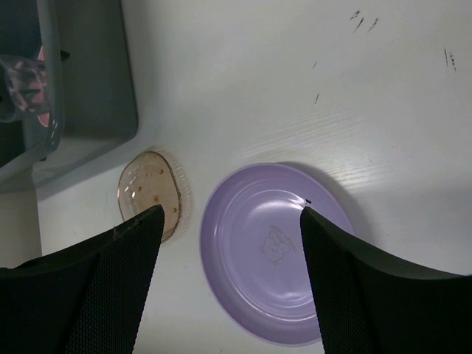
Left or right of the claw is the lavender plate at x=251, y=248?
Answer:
Right.
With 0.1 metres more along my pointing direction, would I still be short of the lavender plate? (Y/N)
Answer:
N.
